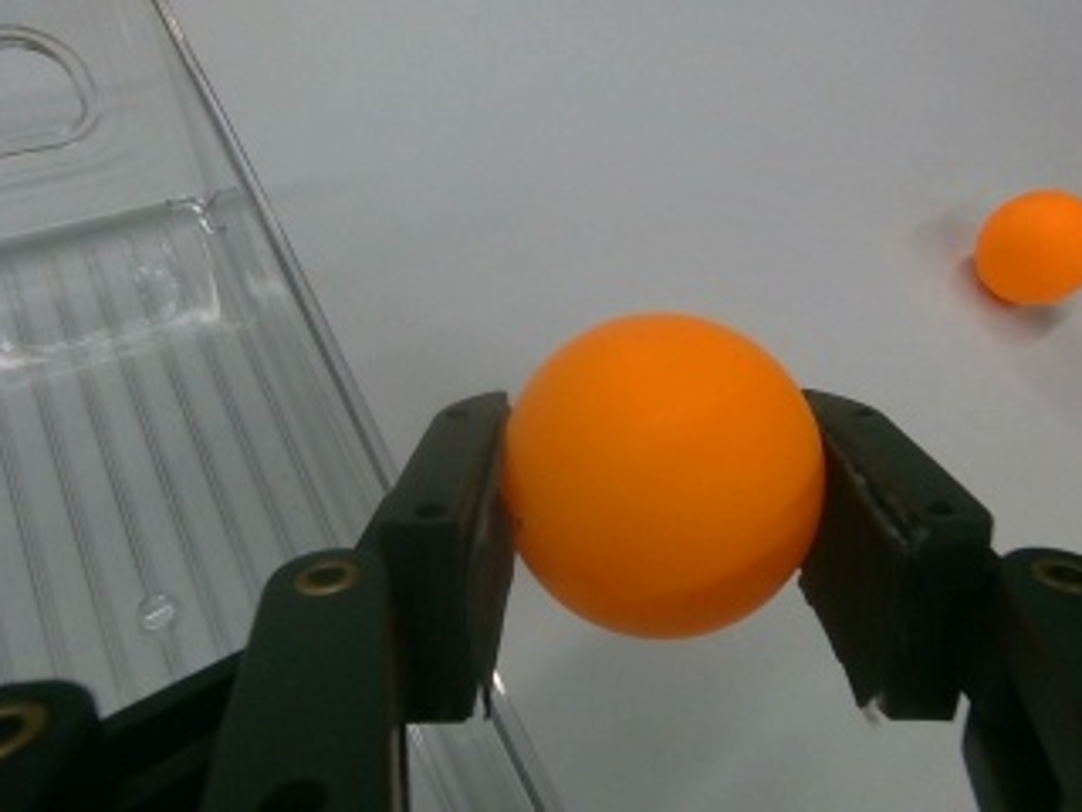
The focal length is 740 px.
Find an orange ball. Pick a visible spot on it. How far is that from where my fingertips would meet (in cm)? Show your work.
Where the fingertips would meet: at (644, 455), depth ≈ 11.4 cm
Orange ball: at (664, 461), depth ≈ 6.7 cm
Ahead = object depth − fingertip depth = 6.7 − 11.4 = -4.7 cm
Right of the fingertips ≈ -0.2 cm
Down from the fingertips ≈ -0.2 cm
Distance = √(ahead² + right² + down²) = √((-4.7)² + (-0.2)² + (-0.2)²) = 4.7 cm
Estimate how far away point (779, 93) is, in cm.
31.3
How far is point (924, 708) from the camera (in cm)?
7.5
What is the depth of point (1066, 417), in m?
0.250
